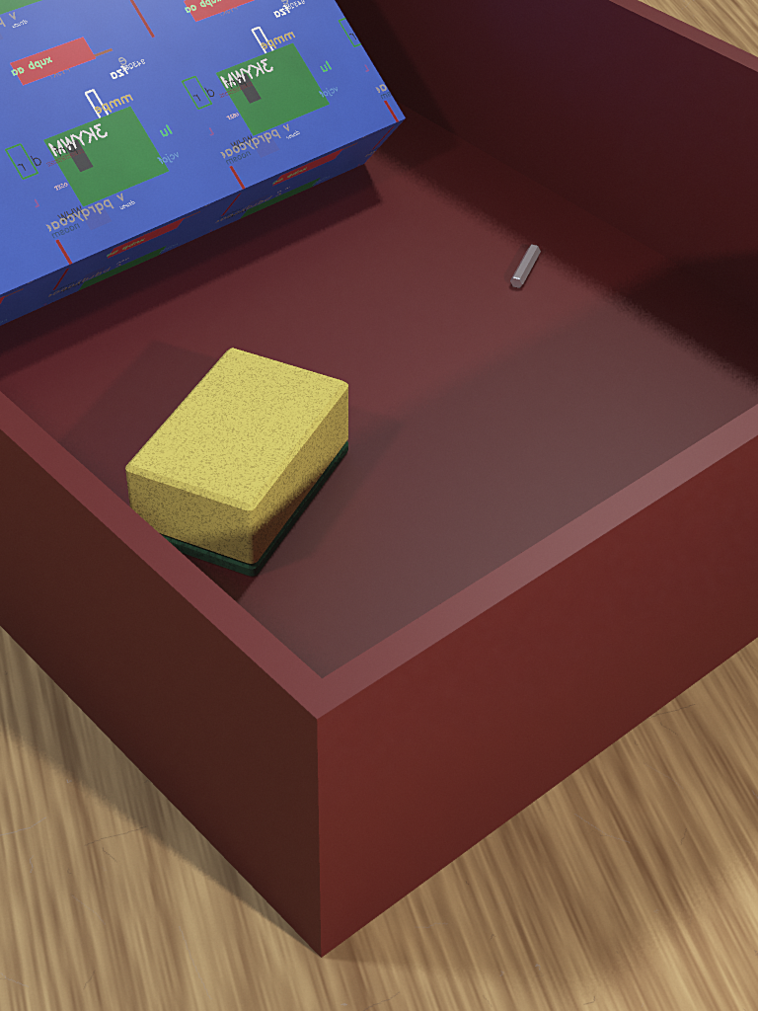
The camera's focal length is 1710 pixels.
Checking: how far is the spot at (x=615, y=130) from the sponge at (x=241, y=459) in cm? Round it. about 29 centimeters
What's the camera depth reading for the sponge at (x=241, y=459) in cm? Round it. about 68 centimeters
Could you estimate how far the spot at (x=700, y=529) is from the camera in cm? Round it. about 58 centimeters
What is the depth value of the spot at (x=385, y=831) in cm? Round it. about 55 centimeters
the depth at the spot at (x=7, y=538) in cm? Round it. about 62 centimeters
